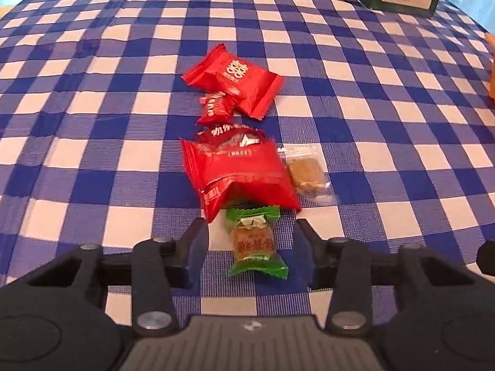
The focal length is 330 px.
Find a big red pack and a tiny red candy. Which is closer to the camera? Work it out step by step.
Big red pack: at (237, 171), depth ≈ 17.6 cm
Tiny red candy: at (215, 106), depth ≈ 23.0 cm
Depths: 17.6 < 23.0
Closer: big red pack
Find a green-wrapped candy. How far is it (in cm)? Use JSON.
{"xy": [255, 242], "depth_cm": 16.6}
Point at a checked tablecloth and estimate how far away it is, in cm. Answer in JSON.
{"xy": [83, 86], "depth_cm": 25.9}
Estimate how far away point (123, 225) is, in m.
0.179
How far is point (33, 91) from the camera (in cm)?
24.9
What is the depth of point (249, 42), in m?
0.327
